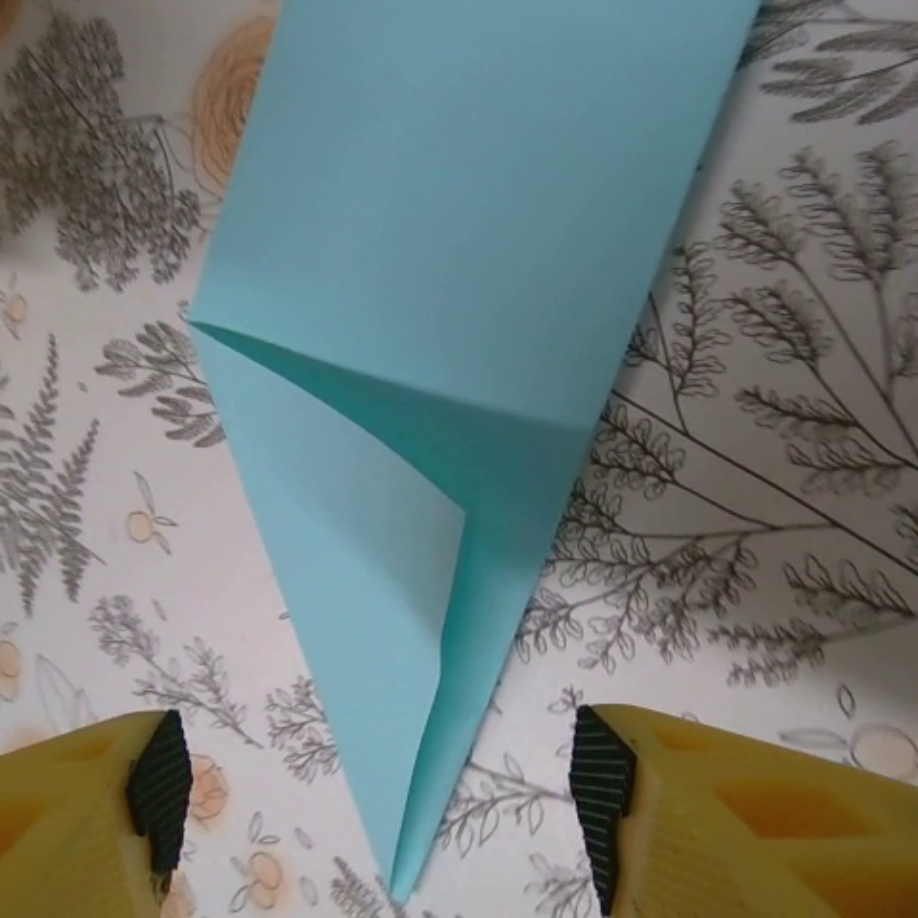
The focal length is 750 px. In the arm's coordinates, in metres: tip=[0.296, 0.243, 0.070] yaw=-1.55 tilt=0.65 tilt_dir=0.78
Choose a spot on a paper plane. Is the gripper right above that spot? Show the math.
Paper plane: at (463, 268)
Spot straight below the gripper: (515, 644)
Error right in the image ~ -0.007 m
Error up in the image ~ 0.073 m
Image right, in the arm's axes = (cos(yaw), sin(yaw)) = (cos(-1.55), sin(-1.55)) = (0.021, -1.000)
Image up, in the arm's axes = (-sin(yaw), cos(yaw)) = (1.000, 0.021)
Move = error right * image right + error up * image up = -0.007 * (0.021, -1.000) + 0.073 * (1.000, 0.021) = (0.073, 0.009) m
New position = tip + move = (0.296, 0.243) + (0.073, 0.009) = (0.369, 0.252) m
Distance to move = sqrt(0.073**2 + 0.009**2) = 0.074 m
Lined up (within 0.02 m)? 0.074 >= 0.02, so no
